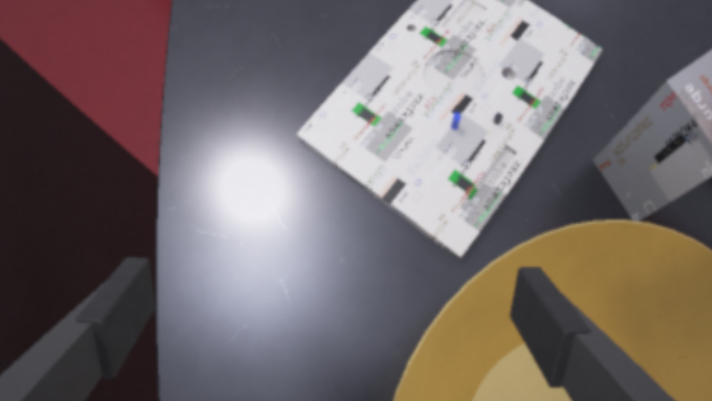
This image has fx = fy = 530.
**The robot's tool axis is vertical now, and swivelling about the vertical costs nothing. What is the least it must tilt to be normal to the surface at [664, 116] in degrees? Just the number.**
90

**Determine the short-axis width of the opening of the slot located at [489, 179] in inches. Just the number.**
0.4

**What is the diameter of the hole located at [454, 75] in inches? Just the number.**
1.8

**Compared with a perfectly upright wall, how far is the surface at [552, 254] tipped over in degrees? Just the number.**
26

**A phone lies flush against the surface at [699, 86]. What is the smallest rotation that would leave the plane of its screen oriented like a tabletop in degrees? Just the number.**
0

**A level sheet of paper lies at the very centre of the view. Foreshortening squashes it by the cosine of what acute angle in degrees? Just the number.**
17

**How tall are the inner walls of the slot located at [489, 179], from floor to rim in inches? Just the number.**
0.3

